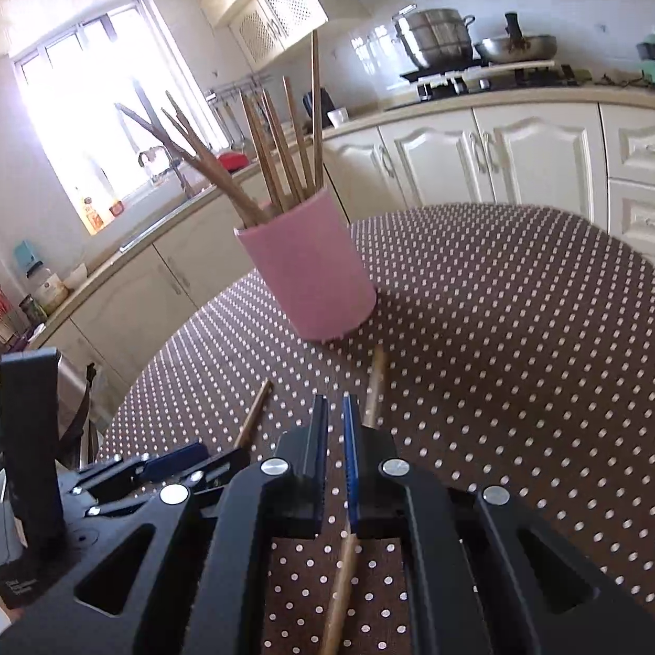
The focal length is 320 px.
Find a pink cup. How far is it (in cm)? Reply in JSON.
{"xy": [305, 256], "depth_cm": 22.6}
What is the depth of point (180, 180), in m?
1.511
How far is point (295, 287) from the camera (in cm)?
24.2
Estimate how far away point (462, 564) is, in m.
0.044
